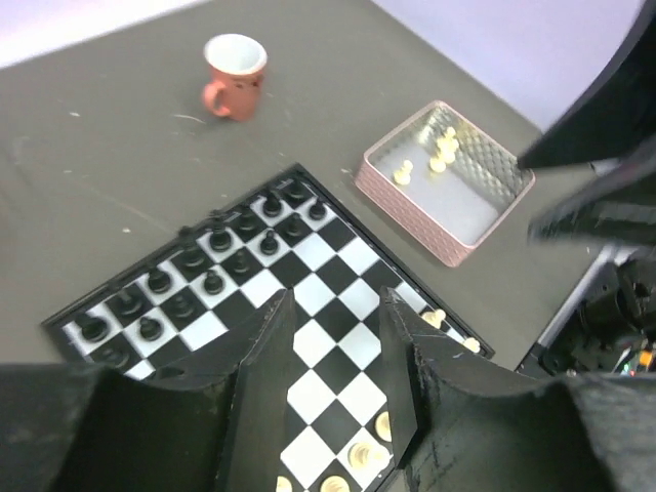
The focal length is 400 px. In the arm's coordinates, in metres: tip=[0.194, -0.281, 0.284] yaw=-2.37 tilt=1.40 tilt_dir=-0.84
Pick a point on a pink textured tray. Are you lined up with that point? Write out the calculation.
Pink textured tray: at (449, 209)
Where the gripper would land if it went straight down: (286, 408)
Gap right in the picture ≈ 0.199 m
Gap up in the picture ≈ 0.250 m
Picture right, in the arm's axes = (cos(yaw), sin(yaw)) = (cos(-2.37), sin(-2.37)) = (-0.717, -0.697)
Picture up, in the arm's axes = (-sin(yaw), cos(yaw)) = (0.697, -0.717)
Move = gap right · picture right + gap up · picture up = 0.199 · (-0.717, -0.697) + 0.250 · (0.697, -0.717) = (0.032, -0.318) m
Target = tip + move = (0.194, -0.281) + (0.032, -0.318) = (0.226, -0.599) m
Distance to move = √(0.032² + (-0.318)²) = 0.320 m
Lined up (within 0.02 m)? 0.320 ≥ 0.02, so no
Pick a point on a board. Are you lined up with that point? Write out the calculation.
Board: at (333, 263)
Where the gripper would land if it went straight down: (286, 408)
Gap right in the picture ≈ 0.042 m
Gap up in the picture ≈ 0.146 m
Picture right, in the arm's axes = (cos(yaw), sin(yaw)) = (cos(-2.37), sin(-2.37)) = (-0.717, -0.697)
Picture up, in the arm's axes = (-sin(yaw), cos(yaw)) = (0.697, -0.717)
Move = gap right · picture right + gap up · picture up = 0.042 · (-0.717, -0.697) + 0.146 · (0.697, -0.717) = (0.072, -0.134) m
Target = tip + move = (0.194, -0.281) + (0.072, -0.134) = (0.266, -0.415) m
Distance to move = √(0.072² + (-0.134)²) = 0.152 m
Lined up (within 0.02 m)? 0.152 ≥ 0.02, so no
